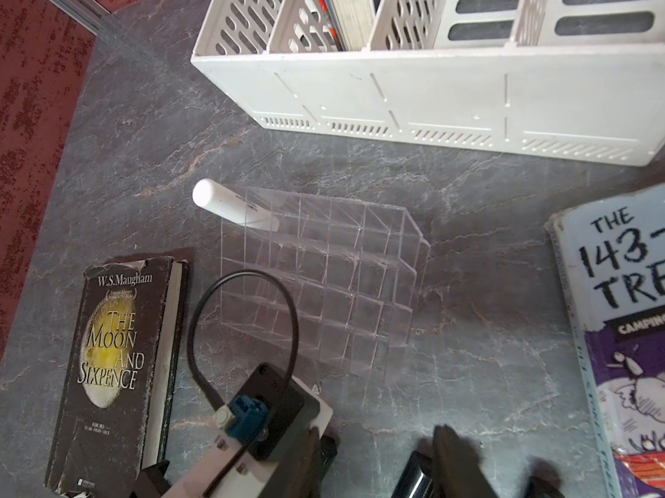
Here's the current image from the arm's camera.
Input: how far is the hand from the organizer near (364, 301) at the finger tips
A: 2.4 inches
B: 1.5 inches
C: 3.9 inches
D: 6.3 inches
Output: D
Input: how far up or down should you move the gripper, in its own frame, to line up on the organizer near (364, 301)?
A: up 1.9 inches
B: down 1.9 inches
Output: B
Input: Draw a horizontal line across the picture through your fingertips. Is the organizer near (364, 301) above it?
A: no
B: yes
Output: B
